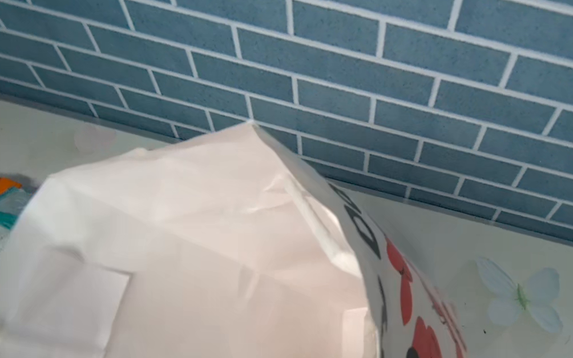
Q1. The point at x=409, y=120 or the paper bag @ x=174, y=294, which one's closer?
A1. The paper bag @ x=174, y=294

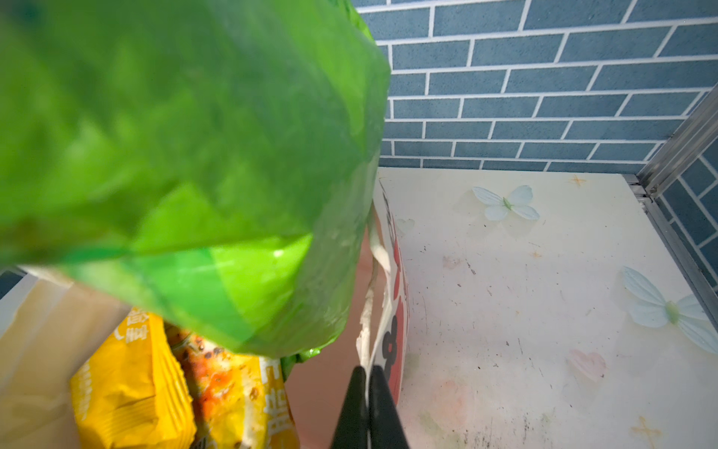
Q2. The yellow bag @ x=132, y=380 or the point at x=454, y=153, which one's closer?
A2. The yellow bag @ x=132, y=380

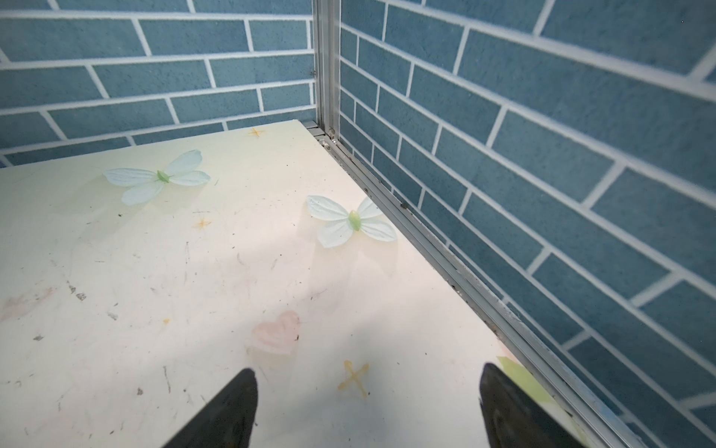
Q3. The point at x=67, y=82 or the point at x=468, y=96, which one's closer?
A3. The point at x=468, y=96

